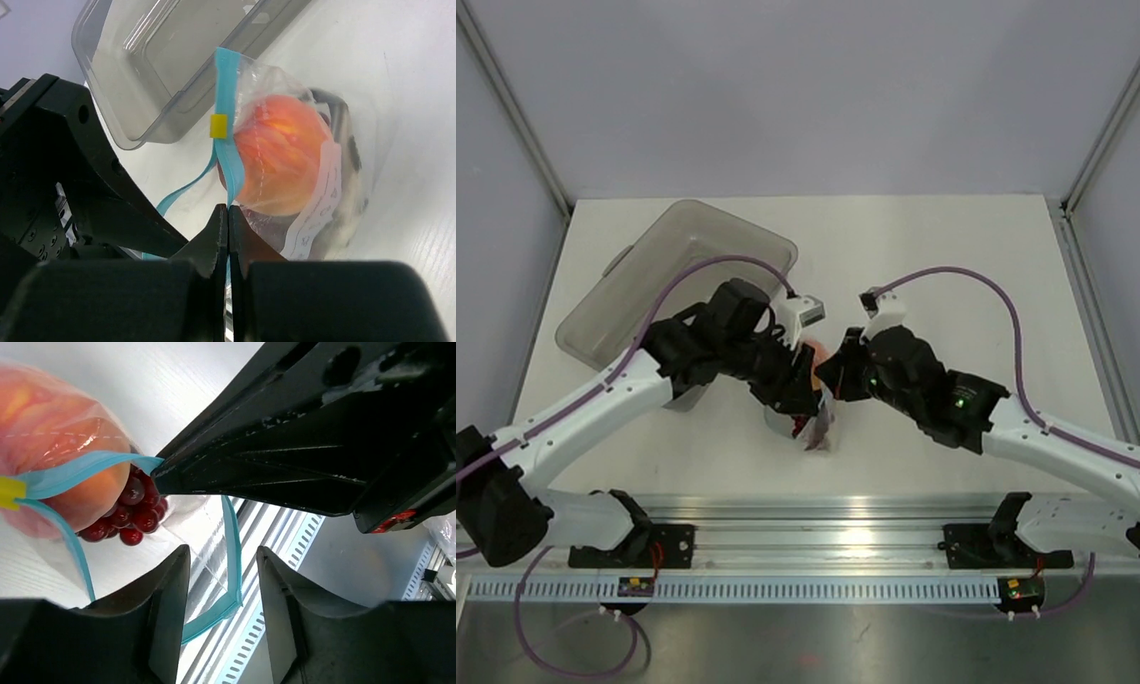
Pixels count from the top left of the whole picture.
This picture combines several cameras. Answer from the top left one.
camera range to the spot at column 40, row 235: 134 mm
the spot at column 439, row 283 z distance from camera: 247 mm
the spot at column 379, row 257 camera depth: 275 mm
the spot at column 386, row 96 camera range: 292 mm
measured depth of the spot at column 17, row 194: 109 mm
